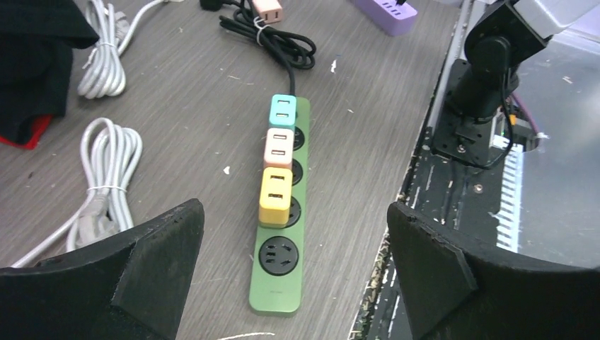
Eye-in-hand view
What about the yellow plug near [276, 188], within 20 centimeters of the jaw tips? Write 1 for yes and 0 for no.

1

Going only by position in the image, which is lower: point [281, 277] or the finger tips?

point [281, 277]

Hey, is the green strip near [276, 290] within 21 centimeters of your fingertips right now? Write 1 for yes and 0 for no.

1

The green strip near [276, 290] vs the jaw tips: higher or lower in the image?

lower

